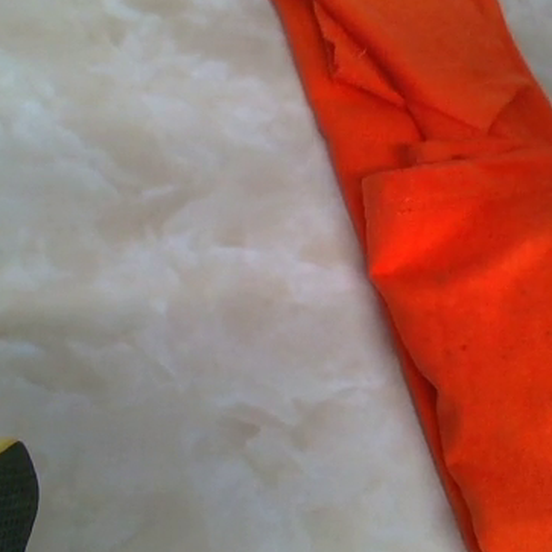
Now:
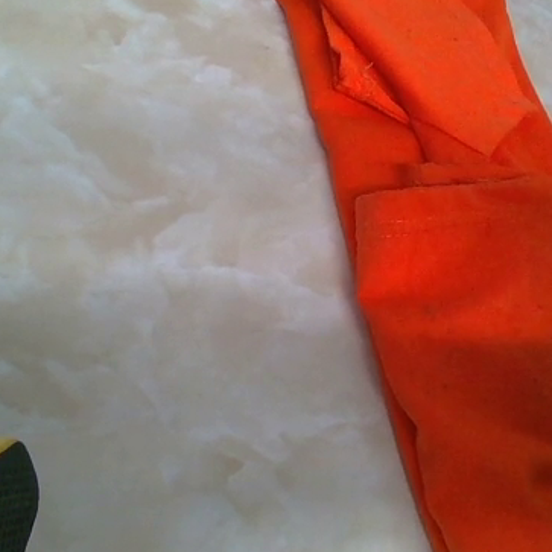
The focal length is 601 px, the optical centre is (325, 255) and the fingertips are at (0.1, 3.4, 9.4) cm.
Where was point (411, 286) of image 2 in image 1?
[421, 259]
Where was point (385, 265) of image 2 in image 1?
[396, 241]
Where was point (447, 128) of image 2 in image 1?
[443, 107]
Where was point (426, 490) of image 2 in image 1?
[445, 449]
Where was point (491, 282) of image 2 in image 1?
[498, 251]
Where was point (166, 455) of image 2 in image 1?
[187, 422]
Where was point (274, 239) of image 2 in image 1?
[278, 219]
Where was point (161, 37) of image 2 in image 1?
[159, 36]
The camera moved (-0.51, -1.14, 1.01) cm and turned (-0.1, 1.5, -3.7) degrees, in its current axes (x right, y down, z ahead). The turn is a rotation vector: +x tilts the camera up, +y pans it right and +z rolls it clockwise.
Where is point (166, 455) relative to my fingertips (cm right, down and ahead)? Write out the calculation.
Match in image 1: (187, 422)
Lens distortion: small
Corrected for the turn = (187, 422) rotated by (0.1, -1.5, 3.7) degrees = (160, 412)
Parallax in y = 412 − 455 = -43 px
Pixels from centre = 412 − 255 = 157 px
Depth = (focal length × move down − pixels from centre × move ahead) ÷ parallax = (601 × (-1.14) − 157 × 1.01) ÷ (-43) = (-685.14 − 158.57) ÷ (-43) = -843.71 ÷ (-43) = 19.6 cm
Right of the camera = (x − centre x) × depth ÷ focal length = (166 − 325) × 19.6 ÷ 601 = -5.2 cm
Down from the camera = (y − centre y) × depth ÷ focal length = (455 − 255) × 19.6 ÷ 601 = 6.5 cm
From the fingertips = (right, down, depth) − fingertips = (-5.2, 6.5, 19.6) − (0.1, 3.4, 9.4) = (-5.3, 3.1, 10.2) cm
Between the fingers? no
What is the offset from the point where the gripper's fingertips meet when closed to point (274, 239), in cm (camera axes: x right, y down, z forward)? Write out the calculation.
Match in image 1: (278, 219)
Lens distortion: small
Corrected for the turn = (278, 219) rotated by (0.1, -1.5, 3.7) degrees = (265, 214)
Parallax in y = 214 − 239 = -25 px
Pixels from centre = 214 − 255 = -41 px
Depth = (focal length × move down − pixels from centre × move ahead) ÷ parallax = (601 × (-1.14) − (-41) × 1.01) ÷ (-25) = (-685.14 − (-41.41)) ÷ (-25) = -643.73 ÷ (-25) = 25.7 cm
Right of the camera = (x − centre x) × depth ÷ focal length = (274 − 325) × 25.7 ÷ 601 = -2.2 cm
Down from the camera = (y − centre y) × depth ÷ focal length = (239 − 255) × 25.7 ÷ 601 = -0.7 cm
From the fingertips = (right, down, depth) − fingertips = (-2.2, -0.7, 25.7) − (0.1, 3.4, 9.4) = (-2.3, -4.1, 16.3) cm
Between the fingers? no
